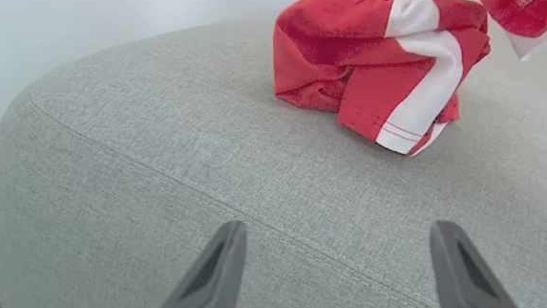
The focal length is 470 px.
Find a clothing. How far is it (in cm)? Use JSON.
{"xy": [377, 50], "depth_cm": 34.3}
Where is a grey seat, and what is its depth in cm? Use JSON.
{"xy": [153, 148], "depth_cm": 31.9}
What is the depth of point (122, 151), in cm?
31.9
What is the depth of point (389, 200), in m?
0.320
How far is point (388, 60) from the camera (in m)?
0.343
